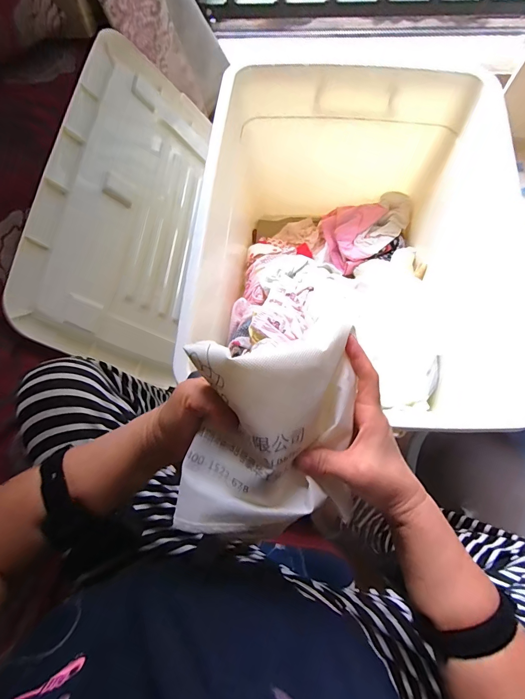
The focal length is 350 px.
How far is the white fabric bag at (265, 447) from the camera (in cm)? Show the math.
Opposite edges: (264, 344), (264, 537)
Real size ≈ 15.3 cm
Apparent size = 537 − 344 = 193 px
Depth = focal length × real size ÷ apparent size = 350 × 15.3 ÷ 193 = 27.7 cm
